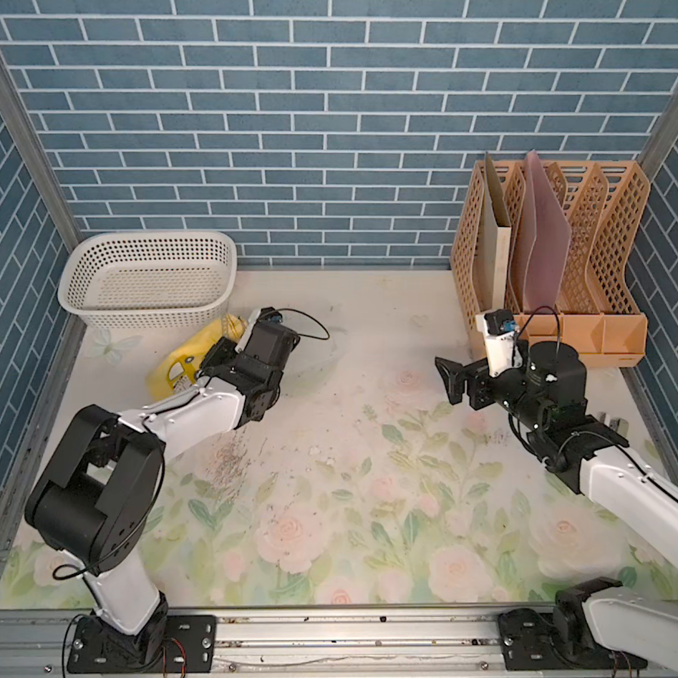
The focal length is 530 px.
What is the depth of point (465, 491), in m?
0.900
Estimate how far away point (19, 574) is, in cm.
81.4
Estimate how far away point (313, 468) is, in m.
0.923
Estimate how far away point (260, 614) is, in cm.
79.9
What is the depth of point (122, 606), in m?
0.588
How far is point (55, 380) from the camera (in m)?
1.086
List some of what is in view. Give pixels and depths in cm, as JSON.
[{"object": "pink file folder", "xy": [542, 232], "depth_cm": 93.7}]
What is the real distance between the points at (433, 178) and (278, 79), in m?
0.370
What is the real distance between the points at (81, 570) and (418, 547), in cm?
52.1
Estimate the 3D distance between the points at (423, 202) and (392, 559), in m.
0.705
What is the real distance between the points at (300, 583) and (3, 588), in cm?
45.2
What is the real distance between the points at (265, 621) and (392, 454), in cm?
33.4
